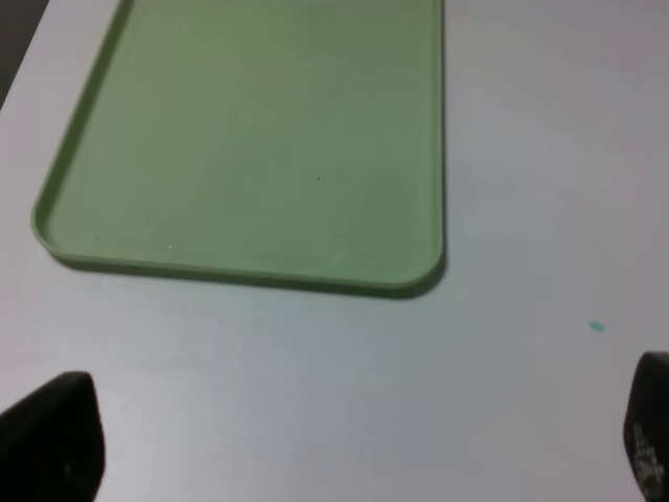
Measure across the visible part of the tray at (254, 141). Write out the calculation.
Physical size ≈ 26.1 cm
Edges: (61, 146), (442, 146)
Apparent size = 442 - 61 = 381 px
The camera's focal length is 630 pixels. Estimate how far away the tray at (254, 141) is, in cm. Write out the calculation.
Distance from the camera = focal length · physical size / apparent size = 630 · 26.1 / 381 = 43.2 cm
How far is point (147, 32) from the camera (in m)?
0.504
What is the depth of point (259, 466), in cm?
32.9
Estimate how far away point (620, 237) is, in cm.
41.6
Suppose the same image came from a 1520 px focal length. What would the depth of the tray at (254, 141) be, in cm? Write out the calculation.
Distance from the camera = focal length · physical size / apparent size = 1520 · 26.1 / 381 = 104.1 cm
